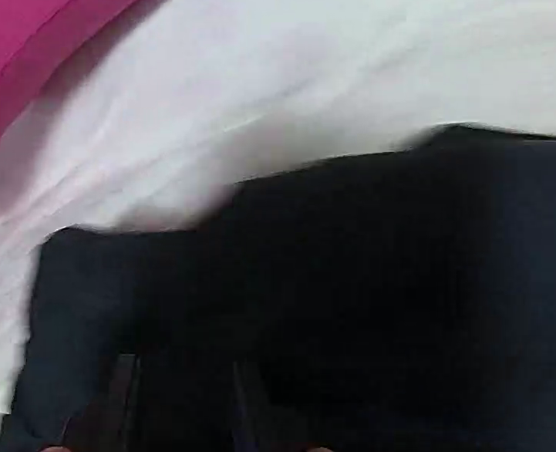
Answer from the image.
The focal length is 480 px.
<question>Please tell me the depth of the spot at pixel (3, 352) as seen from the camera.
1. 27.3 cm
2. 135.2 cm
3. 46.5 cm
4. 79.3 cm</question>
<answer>1</answer>
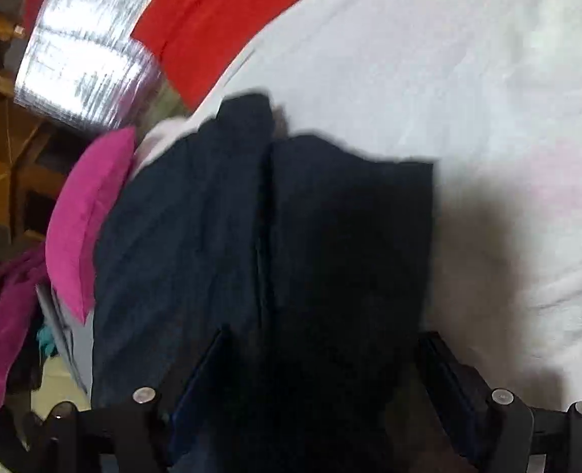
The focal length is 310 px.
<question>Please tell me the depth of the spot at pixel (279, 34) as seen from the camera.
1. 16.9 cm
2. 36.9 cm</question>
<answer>2</answer>
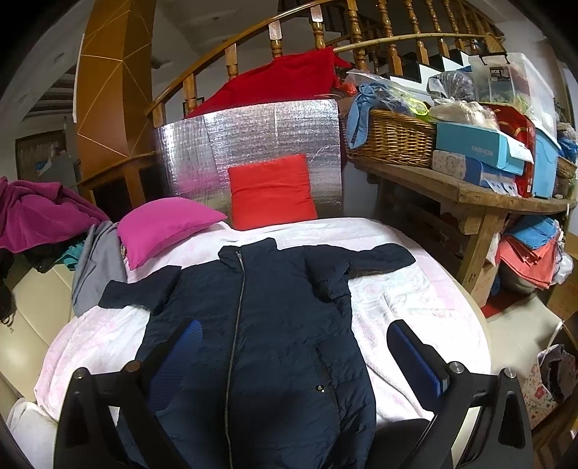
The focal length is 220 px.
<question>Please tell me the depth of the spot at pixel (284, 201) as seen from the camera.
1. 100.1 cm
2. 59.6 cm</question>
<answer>1</answer>
